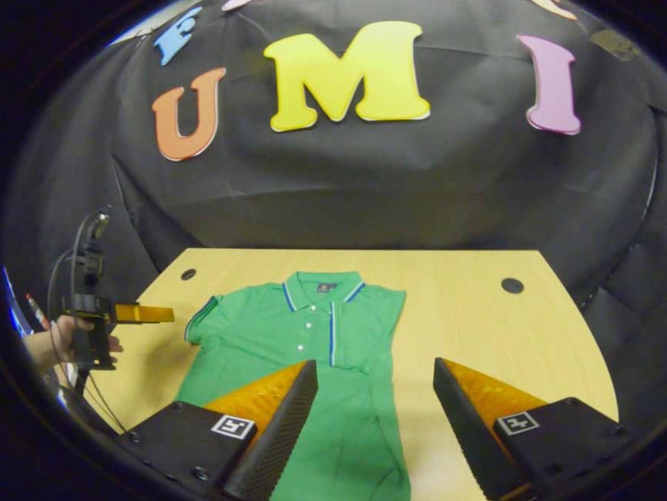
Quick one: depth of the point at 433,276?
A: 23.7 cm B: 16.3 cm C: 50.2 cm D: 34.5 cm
C
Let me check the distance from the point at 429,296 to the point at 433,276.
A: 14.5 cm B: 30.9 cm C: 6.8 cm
C
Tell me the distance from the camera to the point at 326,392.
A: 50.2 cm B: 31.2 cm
B
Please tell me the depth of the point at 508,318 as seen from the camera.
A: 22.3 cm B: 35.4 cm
B
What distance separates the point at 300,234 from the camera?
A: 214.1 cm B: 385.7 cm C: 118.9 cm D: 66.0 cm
D
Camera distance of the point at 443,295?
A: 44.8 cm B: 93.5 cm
A
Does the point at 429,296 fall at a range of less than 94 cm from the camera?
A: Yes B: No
A
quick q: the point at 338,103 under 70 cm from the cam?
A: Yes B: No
A
